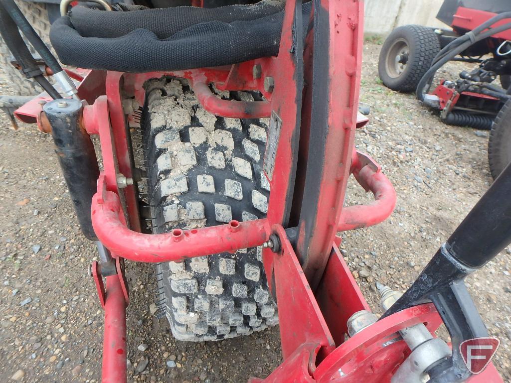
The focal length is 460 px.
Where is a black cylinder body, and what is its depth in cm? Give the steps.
Location: (75, 157)
Opposite edges: (61, 98), (93, 239)
Size in pixels = √((93 - 61)² + (239 - 98)²) = 145 px
Physical size ≈ 26.8 cm
Depth = focal length × physical size / size in pixels = 460 × 26.8 / 145 = 85.0 cm
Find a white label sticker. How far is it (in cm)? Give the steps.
Location: (272, 144)
Opposite edges: (269, 180), (276, 113)
Size in pixels = √((276 - 269)² + (180 - 113)²) = 67 px
Physical size ≈ 10.4 cm
Depth = focal length × physical size / size in pixels = 460 × 10.4 / 67 = 71.4 cm
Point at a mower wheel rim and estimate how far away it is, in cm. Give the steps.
Location: (397, 58)
Opposite edges: (392, 77), (403, 39)
Size in pixels = √((403 - 392)² + (77 - 39)²) = 40 px
Physical size ≈ 24.3 cm
Depth = focal length × physical size / size in pixels = 460 × 24.3 / 40 = 279.4 cm
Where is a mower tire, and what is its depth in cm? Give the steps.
Location: (207, 197)
Opposite edges: (183, 80), (224, 338)
Size in pixels = √((224 - 183)² + (338 - 80)²) = 261 px
Physical size ≈ 47.8 cm
Depth = focal length × physical size / size in pixels = 460 × 47.8 / 261 = 84.2 cm
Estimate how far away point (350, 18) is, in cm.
56.0
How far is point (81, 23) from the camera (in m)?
0.793
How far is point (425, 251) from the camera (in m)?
1.430
